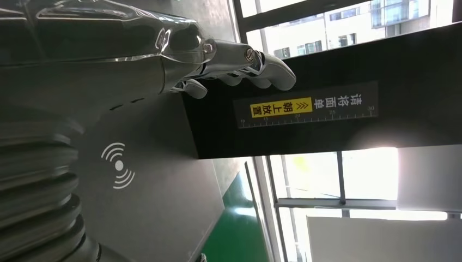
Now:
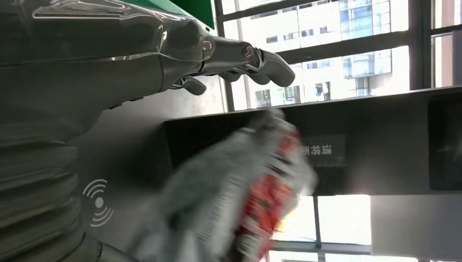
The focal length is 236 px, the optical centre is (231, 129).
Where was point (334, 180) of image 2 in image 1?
[363, 133]
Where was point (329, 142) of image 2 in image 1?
[358, 91]
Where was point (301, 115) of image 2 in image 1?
[325, 63]
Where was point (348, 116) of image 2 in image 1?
[380, 60]
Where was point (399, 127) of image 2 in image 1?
[444, 67]
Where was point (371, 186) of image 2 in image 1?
[405, 138]
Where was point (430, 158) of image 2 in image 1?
out of view
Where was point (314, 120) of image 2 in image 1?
[340, 67]
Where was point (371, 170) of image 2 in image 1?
[407, 119]
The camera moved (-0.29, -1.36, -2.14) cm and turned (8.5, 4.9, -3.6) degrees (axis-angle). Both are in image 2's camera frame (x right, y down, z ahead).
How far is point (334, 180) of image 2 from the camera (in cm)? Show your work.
Same point in image 1: (363, 133)
Lens distortion: small
Corrected for the turn = (363, 133) rotated by (-8.5, -4.9, 3.6) degrees = (338, 175)
Disparity in y = 175 − 180 = -5 px, too small to triangulate
Estimated depth ≈ 39.1 cm
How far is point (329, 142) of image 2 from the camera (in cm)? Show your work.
Same point in image 1: (358, 91)
Lens distortion: small
Corrected for the turn = (358, 91) rotated by (-8.5, -4.9, 3.6) degrees = (333, 134)
Disparity in y = 134 − 142 = -8 px, too small to triangulate
Estimated depth ≈ 38.4 cm
